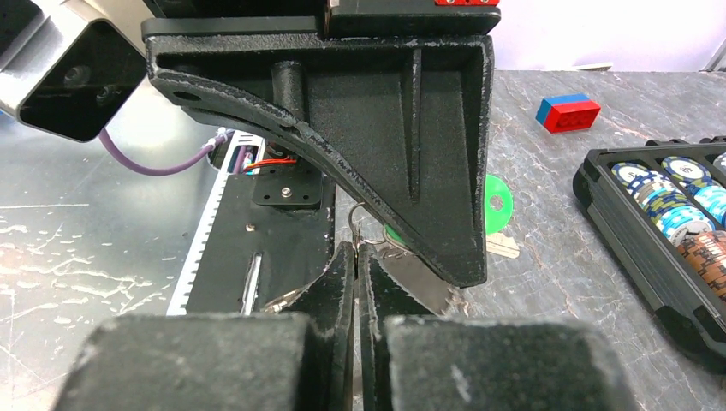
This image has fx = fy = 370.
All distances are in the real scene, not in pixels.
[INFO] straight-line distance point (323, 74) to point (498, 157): 38.3 cm
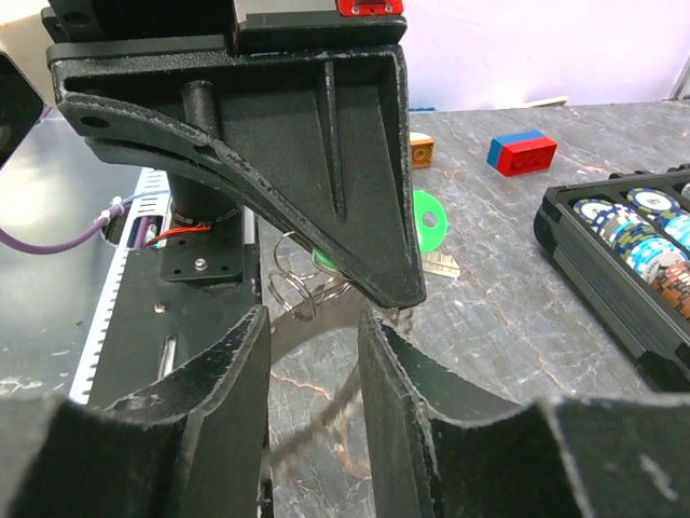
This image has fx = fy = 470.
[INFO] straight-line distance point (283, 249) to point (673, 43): 73.8 cm
